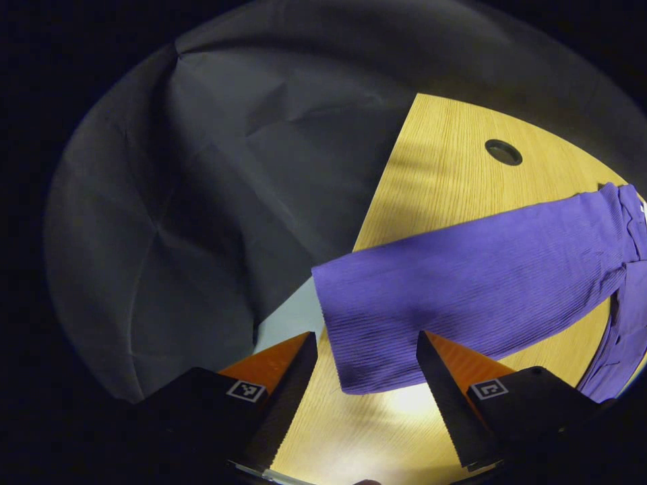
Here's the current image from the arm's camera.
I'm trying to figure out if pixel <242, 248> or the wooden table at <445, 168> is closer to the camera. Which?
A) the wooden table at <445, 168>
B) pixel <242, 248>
A) the wooden table at <445, 168>
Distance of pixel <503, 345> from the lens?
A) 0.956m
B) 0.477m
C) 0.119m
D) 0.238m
C) 0.119m
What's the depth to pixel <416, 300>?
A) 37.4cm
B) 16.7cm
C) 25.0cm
B) 16.7cm
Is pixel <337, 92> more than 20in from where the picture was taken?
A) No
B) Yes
A) No
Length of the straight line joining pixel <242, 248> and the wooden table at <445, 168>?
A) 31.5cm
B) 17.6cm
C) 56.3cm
C) 56.3cm
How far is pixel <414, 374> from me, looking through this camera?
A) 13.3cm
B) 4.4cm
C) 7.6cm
A) 13.3cm
